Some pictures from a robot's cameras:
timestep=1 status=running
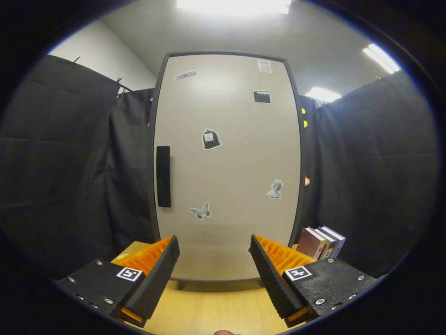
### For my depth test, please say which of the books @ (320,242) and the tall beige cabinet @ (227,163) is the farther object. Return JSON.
{"result": "books"}

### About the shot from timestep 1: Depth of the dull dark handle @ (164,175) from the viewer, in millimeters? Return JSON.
{"result_mm": 320}

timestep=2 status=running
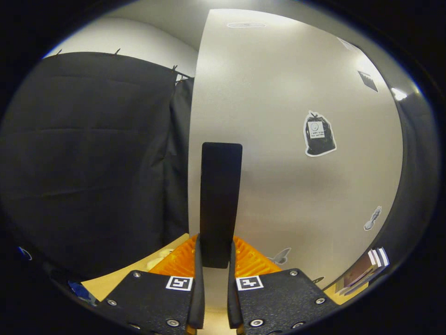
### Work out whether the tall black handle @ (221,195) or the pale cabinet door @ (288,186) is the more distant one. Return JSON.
{"result": "pale cabinet door"}

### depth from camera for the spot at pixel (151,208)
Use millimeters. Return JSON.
{"result_mm": 1106}

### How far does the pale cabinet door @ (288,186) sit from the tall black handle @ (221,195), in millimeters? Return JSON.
{"result_mm": 81}

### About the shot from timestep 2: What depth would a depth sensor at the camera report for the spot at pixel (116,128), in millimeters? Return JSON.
{"result_mm": 873}

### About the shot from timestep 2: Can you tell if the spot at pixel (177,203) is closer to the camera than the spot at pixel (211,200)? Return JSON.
{"result": false}

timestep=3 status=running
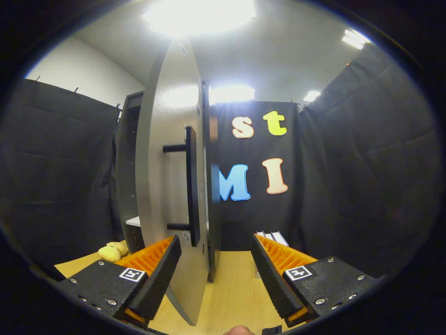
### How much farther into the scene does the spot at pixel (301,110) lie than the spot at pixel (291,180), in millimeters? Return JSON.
{"result_mm": 157}

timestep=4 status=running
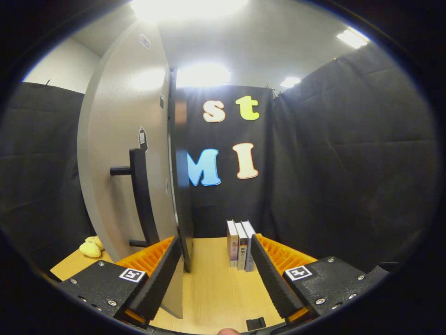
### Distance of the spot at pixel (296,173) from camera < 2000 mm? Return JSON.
{"result": true}

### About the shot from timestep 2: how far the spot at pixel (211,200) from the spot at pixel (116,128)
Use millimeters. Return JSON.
{"result_mm": 1120}

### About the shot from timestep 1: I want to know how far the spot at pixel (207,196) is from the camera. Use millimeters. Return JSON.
{"result_mm": 336}

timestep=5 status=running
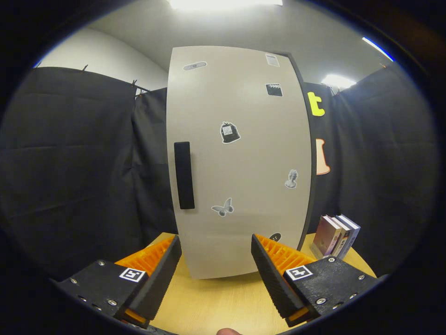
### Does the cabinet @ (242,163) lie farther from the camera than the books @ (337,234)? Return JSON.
{"result": false}

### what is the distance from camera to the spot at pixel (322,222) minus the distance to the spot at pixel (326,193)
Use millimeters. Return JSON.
{"result_mm": -379}

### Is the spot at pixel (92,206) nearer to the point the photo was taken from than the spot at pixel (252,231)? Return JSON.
{"result": false}

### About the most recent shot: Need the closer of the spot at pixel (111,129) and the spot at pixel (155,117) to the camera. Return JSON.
{"result": "spot at pixel (111,129)"}

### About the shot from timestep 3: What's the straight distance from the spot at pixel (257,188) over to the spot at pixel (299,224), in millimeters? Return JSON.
{"result_mm": 450}

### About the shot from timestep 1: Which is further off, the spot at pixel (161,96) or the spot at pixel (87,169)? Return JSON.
{"result": "spot at pixel (87,169)"}

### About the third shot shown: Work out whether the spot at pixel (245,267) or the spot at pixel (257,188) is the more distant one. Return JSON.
{"result": "spot at pixel (257,188)"}

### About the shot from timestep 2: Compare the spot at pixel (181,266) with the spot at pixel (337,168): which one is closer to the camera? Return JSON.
{"result": "spot at pixel (181,266)"}

